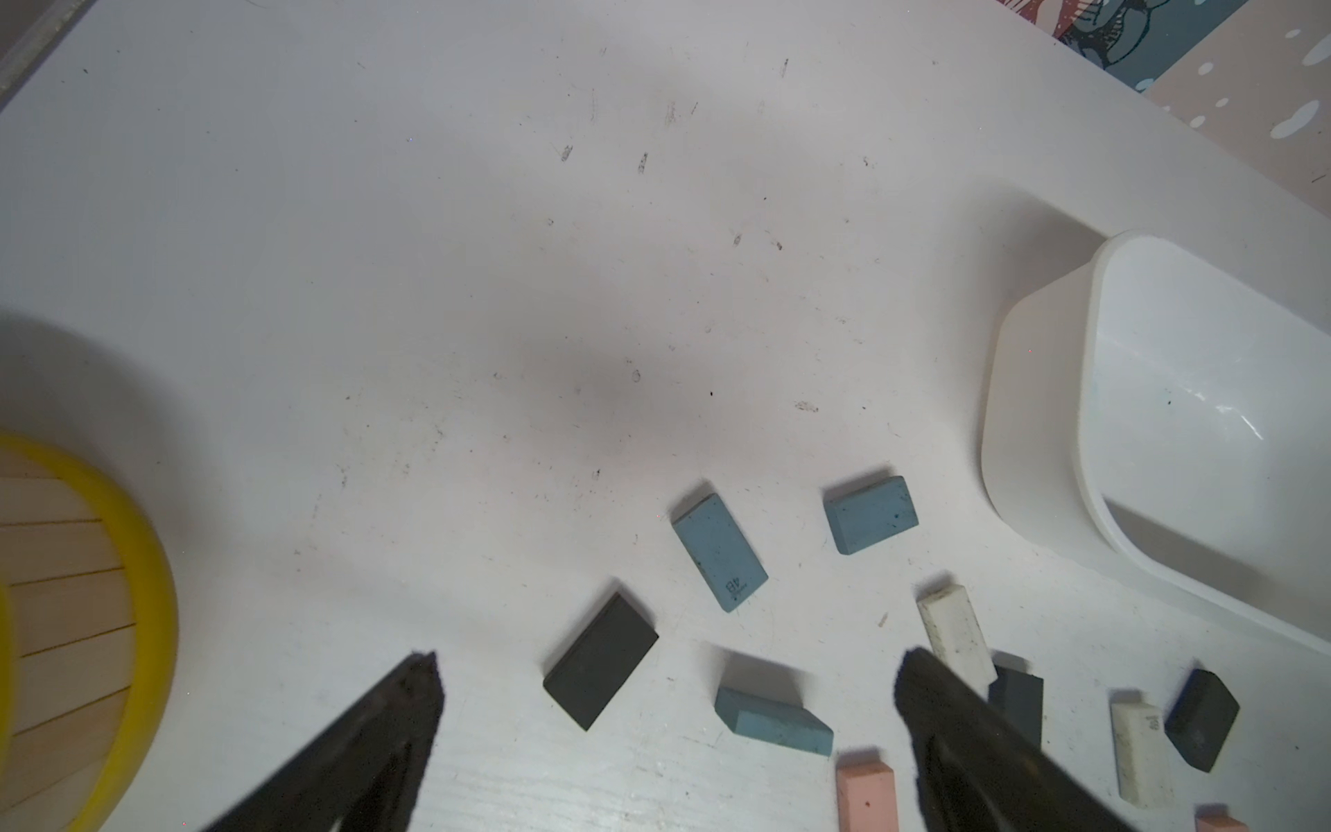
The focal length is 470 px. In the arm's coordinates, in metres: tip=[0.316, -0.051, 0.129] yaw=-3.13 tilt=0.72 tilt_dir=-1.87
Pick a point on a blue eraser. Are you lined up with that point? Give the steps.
Blue eraser: at (773, 720)
Where the gripper would land if lowered vertically: (594, 586)
Error right in the picture ~ 0.072 m
Error up in the picture ~ -0.049 m
Picture right, in the arm's axes = (cos(yaw), sin(yaw)) = (cos(-3.13), sin(-3.13)) = (-1.000, -0.012)
Picture up, in the arm's axes = (-sin(yaw), cos(yaw)) = (0.012, -1.000)
Move = error right * picture right + error up * picture up = 0.072 * (-1.000, -0.012) + (-0.049) * (0.012, -1.000) = (-0.073, 0.048) m
New position = tip + move = (0.316, -0.051) + (-0.073, 0.048) = (0.243, -0.003) m
Length of the move = sqrt((-0.073)**2 + 0.048**2) = 0.087 m
Lined up (within 0.02 m)? 0.087 >= 0.02, so no
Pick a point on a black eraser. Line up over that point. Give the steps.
Black eraser: at (600, 670)
Where the gripper would land if lowered vertically: (594, 586)
Error right in the picture ~ 0.003 m
Error up in the picture ~ -0.029 m
Picture right, in the arm's axes = (cos(yaw), sin(yaw)) = (cos(-3.13), sin(-3.13)) = (-1.000, -0.012)
Picture up, in the arm's axes = (-sin(yaw), cos(yaw)) = (0.012, -1.000)
Move = error right * picture right + error up * picture up = 0.003 * (-1.000, -0.012) + (-0.029) * (0.012, -1.000) = (-0.003, 0.029) m
New position = tip + move = (0.316, -0.051) + (-0.003, 0.029) = (0.313, -0.022) m
Length of the move = sqrt((-0.003)**2 + 0.029**2) = 0.029 m
Already lined up (within 0.02 m)? 0.029 >= 0.02, so no
